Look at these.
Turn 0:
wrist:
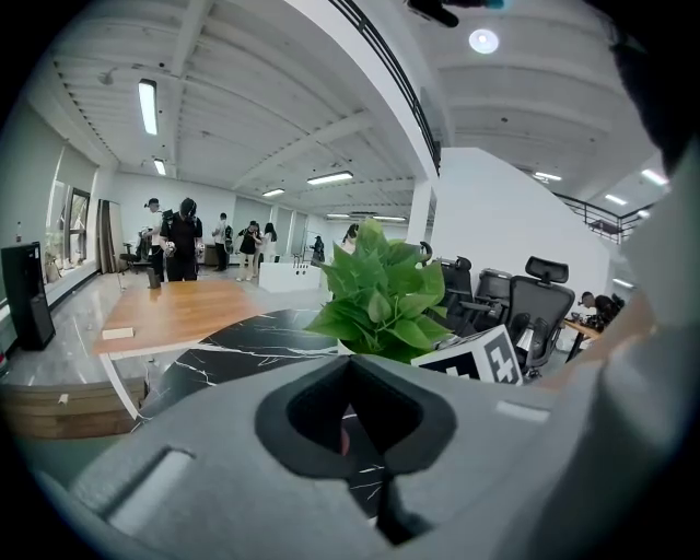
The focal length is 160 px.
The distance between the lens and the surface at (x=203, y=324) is 0.72 m.
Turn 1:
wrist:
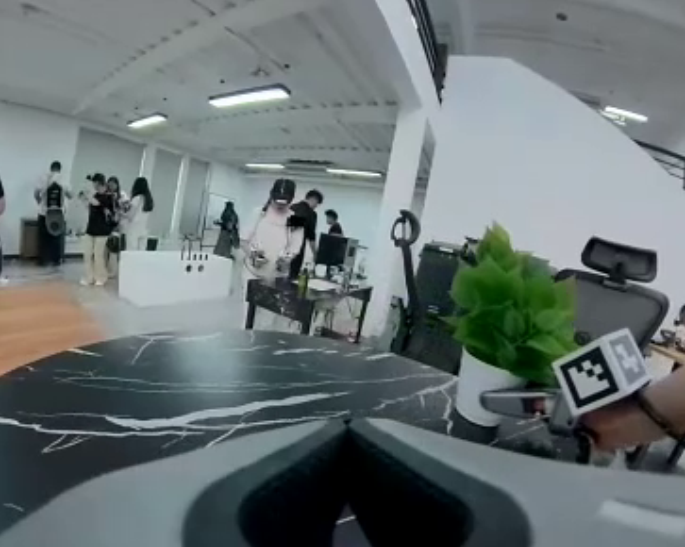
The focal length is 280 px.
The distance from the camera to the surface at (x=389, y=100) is 3.06 m.
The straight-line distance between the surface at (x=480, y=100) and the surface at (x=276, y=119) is 2.93 m.
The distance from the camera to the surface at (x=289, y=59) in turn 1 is 2.48 m.
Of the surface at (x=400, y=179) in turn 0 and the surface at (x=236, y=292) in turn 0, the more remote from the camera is the surface at (x=400, y=179) in turn 0.
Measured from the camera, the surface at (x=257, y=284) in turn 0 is 3.84 m away.
